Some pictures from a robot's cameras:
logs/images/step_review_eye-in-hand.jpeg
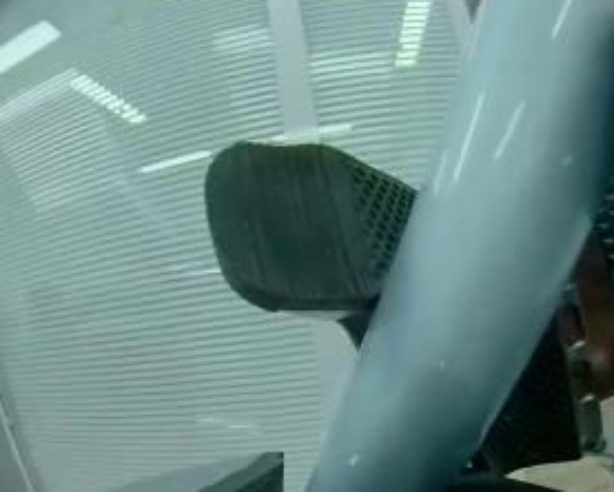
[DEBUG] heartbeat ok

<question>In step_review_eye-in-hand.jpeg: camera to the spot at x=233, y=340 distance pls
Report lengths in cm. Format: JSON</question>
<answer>{"estimate_cm": 82.8}</answer>
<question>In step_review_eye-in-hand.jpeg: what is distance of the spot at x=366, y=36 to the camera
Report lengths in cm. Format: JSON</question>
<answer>{"estimate_cm": 82.3}</answer>
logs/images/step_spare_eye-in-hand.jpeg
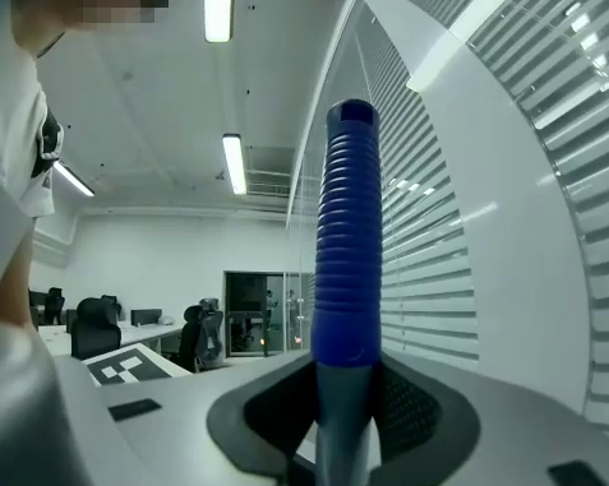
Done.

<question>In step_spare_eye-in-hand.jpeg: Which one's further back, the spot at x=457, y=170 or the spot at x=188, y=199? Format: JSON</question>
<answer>{"estimate": "spot at x=188, y=199"}</answer>
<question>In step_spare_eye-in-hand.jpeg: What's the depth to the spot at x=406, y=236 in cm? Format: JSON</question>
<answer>{"estimate_cm": 25.7}</answer>
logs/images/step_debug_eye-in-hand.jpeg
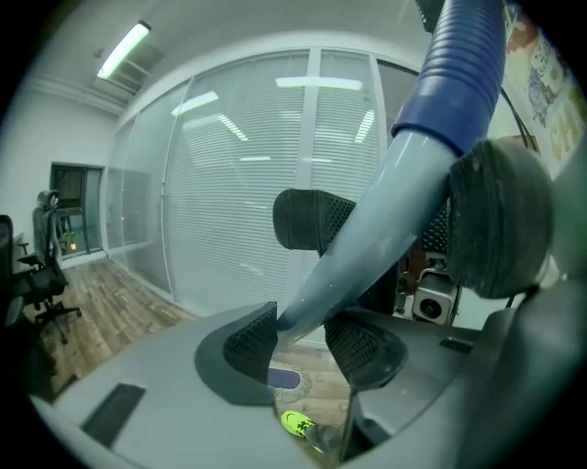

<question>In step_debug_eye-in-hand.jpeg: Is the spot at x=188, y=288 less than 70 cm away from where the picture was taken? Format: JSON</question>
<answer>{"estimate": false}</answer>
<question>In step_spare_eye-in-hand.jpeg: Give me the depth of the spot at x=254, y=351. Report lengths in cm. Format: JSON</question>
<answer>{"estimate_cm": 376.7}</answer>
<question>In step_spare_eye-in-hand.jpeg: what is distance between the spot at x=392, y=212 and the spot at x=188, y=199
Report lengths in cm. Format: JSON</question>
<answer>{"estimate_cm": 443.8}</answer>
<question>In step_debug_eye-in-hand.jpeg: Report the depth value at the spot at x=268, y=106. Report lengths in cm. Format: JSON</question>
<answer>{"estimate_cm": 74.5}</answer>
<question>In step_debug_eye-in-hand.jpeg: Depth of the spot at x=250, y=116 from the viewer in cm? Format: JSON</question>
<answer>{"estimate_cm": 77.3}</answer>
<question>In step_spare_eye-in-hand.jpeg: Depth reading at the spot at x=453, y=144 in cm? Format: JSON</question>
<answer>{"estimate_cm": 16.5}</answer>
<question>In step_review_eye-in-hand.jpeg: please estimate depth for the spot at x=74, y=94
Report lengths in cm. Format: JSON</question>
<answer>{"estimate_cm": 93.2}</answer>
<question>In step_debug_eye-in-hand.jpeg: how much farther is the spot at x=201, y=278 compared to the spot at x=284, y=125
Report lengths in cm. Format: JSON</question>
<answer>{"estimate_cm": 26.6}</answer>
